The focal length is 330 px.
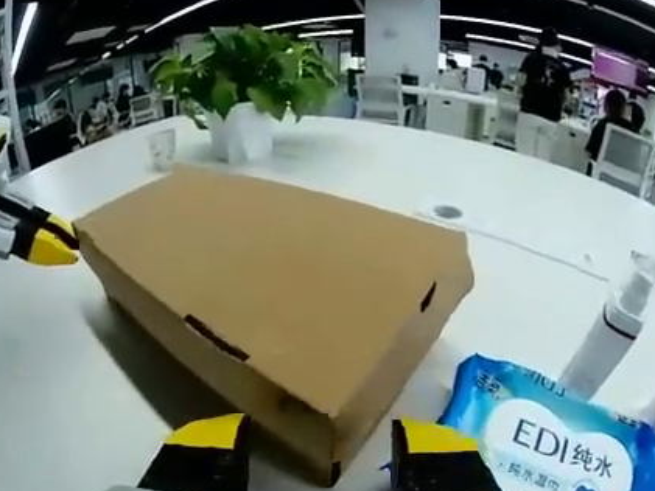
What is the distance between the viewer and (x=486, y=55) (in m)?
5.019

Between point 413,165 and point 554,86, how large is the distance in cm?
226.4

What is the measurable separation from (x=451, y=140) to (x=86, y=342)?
3.132 feet

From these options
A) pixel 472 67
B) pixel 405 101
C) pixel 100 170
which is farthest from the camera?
pixel 472 67

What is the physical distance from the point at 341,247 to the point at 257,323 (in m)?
0.066

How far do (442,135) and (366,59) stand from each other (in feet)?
16.050

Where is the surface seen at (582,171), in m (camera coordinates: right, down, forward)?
(2.137, -0.657, 2.110)

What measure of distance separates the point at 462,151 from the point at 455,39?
605.8 cm

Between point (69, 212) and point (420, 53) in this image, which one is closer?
point (69, 212)

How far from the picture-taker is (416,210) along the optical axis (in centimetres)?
45.1

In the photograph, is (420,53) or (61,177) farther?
(420,53)

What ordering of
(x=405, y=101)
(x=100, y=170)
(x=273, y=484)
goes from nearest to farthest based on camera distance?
(x=273, y=484), (x=100, y=170), (x=405, y=101)

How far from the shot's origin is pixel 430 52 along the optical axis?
4581mm

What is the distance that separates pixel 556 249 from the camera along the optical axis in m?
0.364

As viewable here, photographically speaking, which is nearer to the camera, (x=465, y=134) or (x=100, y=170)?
(x=100, y=170)

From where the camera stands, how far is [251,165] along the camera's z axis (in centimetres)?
64.4

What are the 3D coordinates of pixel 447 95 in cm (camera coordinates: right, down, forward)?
(109.9, -139.0, 266.7)

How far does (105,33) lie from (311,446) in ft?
22.794

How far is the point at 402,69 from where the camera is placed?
480.4cm

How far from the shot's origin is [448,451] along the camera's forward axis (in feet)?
0.253

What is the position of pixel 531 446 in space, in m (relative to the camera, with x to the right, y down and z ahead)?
(0.110, 0.105, 0.126)

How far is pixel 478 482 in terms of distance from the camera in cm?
6.0

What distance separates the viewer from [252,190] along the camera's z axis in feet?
0.822
